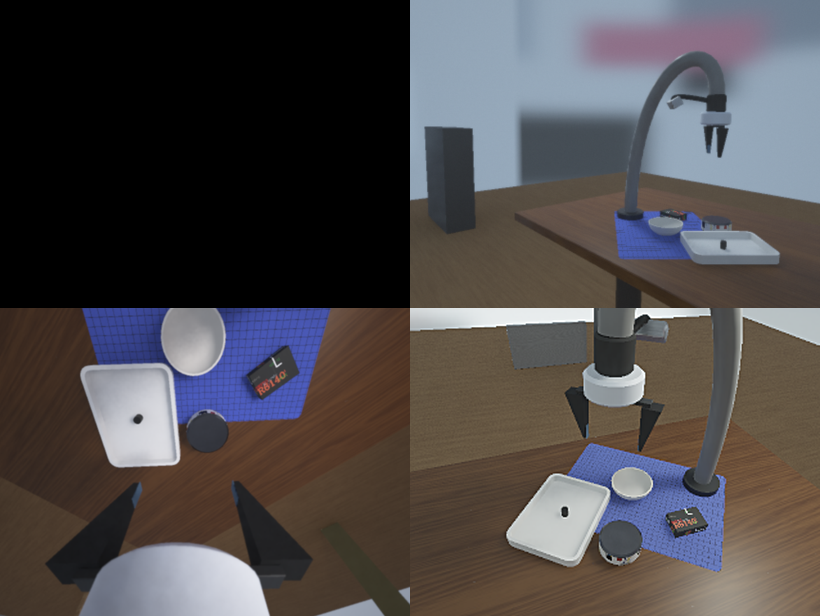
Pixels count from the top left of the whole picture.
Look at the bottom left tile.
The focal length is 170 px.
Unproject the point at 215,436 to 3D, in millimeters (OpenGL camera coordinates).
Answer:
(18, 51, -350)

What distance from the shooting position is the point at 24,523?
1559mm

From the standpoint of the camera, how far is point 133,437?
0.371 m

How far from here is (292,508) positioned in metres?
1.714

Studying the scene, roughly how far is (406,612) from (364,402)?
179.0 cm

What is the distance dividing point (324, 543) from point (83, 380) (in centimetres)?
259.7

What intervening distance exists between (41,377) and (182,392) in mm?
254

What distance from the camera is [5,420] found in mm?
333

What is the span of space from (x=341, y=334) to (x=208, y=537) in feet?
1.910

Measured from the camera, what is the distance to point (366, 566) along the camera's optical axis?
152.2 cm

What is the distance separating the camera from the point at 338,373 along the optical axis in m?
0.342

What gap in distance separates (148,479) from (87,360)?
0.267 meters

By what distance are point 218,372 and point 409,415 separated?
0.431 metres

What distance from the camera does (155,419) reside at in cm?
35.4

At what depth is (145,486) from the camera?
445mm

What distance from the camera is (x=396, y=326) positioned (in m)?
0.312

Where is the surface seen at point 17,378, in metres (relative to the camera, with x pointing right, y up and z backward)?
(-0.338, 0.149, -0.299)

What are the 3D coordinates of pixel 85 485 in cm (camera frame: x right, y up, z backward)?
(-30.6, -6.0, -42.9)
